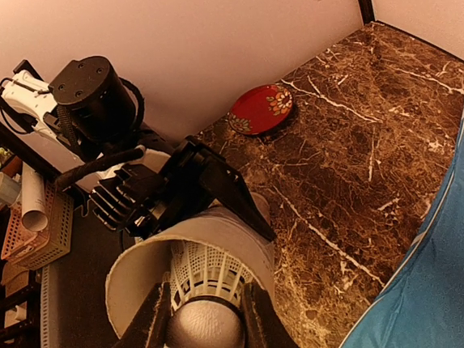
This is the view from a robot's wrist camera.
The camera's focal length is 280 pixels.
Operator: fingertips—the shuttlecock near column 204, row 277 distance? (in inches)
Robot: 0.3 in
